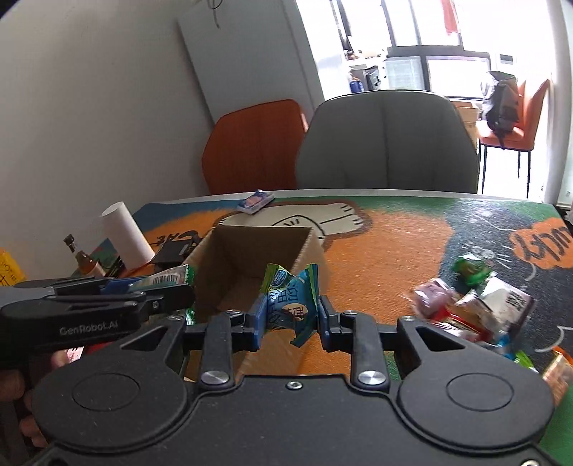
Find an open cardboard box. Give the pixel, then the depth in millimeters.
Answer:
(258, 251), 347 millimeters

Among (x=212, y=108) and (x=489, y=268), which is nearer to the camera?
(x=489, y=268)

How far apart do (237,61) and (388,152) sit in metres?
0.68

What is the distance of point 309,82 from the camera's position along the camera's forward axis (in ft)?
2.69

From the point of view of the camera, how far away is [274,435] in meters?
0.04

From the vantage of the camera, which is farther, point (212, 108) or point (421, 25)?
point (421, 25)

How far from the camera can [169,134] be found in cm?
90.8

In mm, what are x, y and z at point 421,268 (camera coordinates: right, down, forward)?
(171, 43, 331)

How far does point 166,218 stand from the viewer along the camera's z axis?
671mm

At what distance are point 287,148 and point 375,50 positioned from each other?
2297 mm

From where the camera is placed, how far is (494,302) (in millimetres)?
231

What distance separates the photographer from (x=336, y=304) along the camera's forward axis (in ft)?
1.07

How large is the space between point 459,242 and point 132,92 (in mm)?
1055

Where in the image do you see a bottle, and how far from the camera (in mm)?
(84,260), 461 mm

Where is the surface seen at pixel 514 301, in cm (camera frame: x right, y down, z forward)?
(24.1, 7.1, 21.3)

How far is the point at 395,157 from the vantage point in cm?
62.8

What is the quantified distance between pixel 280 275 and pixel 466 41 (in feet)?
10.54

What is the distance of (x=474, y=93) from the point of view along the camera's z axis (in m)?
2.14

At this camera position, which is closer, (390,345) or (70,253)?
(390,345)
